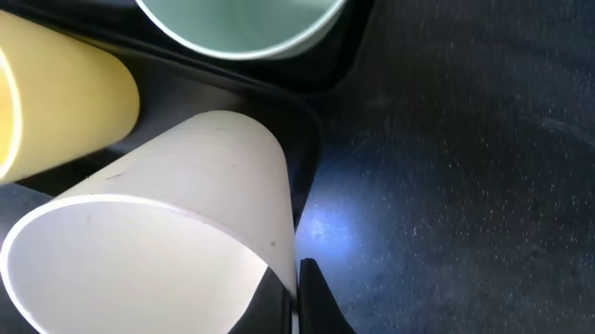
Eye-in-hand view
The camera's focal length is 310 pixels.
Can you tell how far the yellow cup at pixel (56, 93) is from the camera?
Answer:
Approx. 4.6 inches
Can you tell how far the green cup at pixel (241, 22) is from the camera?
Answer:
Approx. 6.3 inches
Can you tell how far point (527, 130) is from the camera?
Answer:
Approx. 6.2 inches
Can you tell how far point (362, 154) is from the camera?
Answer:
Approx. 6.7 inches
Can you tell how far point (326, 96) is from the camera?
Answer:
Approx. 6.5 inches
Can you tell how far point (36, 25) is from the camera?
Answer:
Approx. 4.9 inches
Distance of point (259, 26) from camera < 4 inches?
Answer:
No
